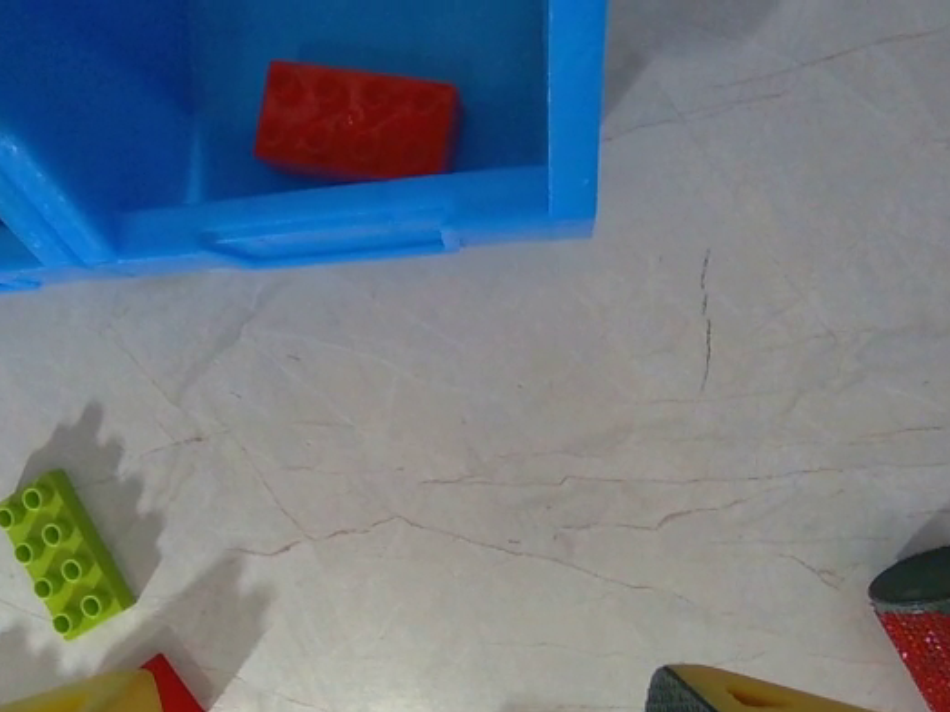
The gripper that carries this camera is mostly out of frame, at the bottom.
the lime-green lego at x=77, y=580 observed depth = 10.9 inches.
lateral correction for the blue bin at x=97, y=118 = Left.
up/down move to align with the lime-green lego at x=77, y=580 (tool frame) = Down 3.9 inches.
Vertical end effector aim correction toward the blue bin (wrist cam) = Up.
